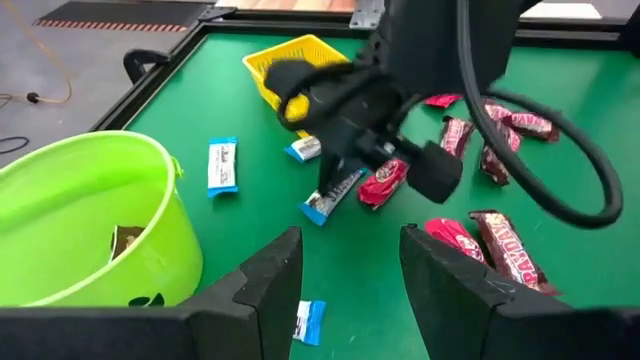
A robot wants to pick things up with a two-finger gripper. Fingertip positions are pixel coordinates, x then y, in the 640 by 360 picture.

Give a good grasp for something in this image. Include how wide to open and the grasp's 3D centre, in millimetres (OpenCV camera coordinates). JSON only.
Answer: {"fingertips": [[203, 171], [244, 164]], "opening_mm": 48, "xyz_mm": [-116, -18, 382]}

